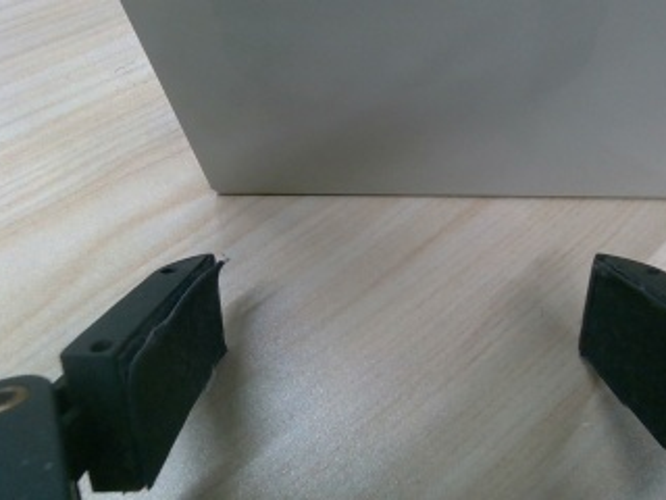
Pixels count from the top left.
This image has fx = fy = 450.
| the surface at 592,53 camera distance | 8.9 centimeters. |
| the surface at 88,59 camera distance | 16.1 centimeters. |
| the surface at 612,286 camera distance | 8.0 centimeters. |
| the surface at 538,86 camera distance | 9.6 centimeters. |
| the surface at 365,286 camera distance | 11.7 centimeters. |
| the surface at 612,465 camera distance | 9.4 centimeters. |
